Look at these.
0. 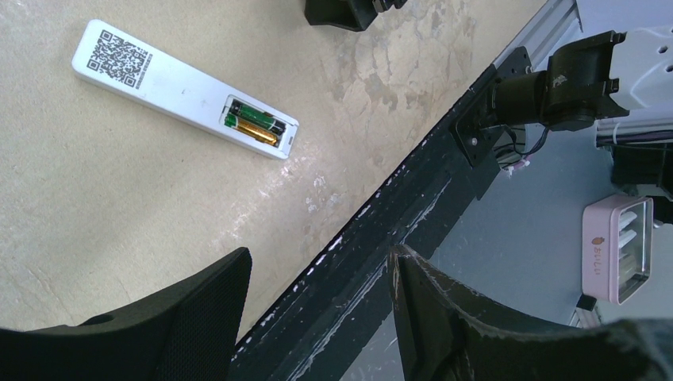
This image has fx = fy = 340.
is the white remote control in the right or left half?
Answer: left
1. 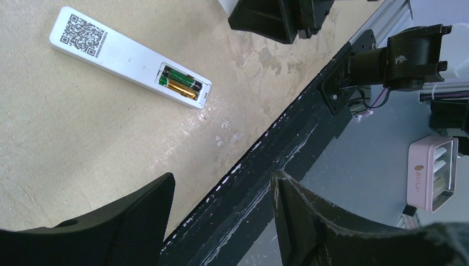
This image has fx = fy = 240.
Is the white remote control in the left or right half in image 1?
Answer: left
